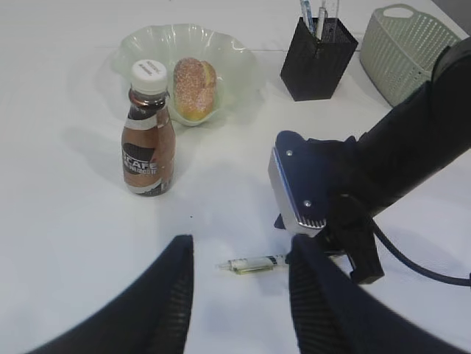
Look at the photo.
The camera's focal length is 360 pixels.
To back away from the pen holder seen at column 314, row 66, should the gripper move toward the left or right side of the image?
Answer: left
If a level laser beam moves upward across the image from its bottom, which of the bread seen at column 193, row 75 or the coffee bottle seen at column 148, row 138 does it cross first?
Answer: the coffee bottle
